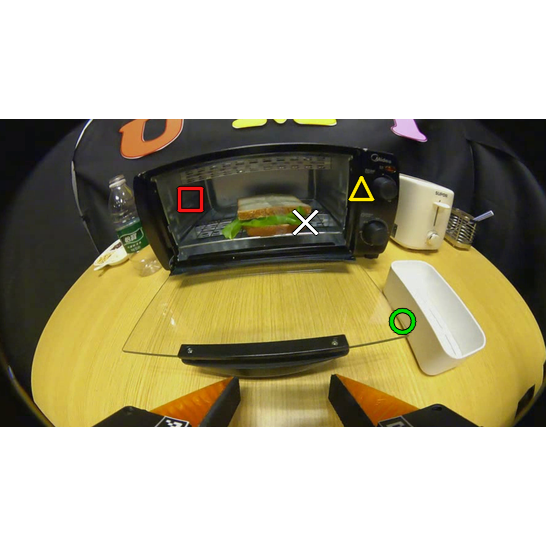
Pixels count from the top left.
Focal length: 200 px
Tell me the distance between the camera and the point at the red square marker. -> ~30.3 cm.
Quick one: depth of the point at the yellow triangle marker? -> ~18.8 cm.
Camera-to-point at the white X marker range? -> ~24.7 cm.
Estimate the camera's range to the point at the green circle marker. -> ~16.2 cm.
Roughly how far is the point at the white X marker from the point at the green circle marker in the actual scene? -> ~17.8 cm.
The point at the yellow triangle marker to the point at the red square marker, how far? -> ~26.8 cm.
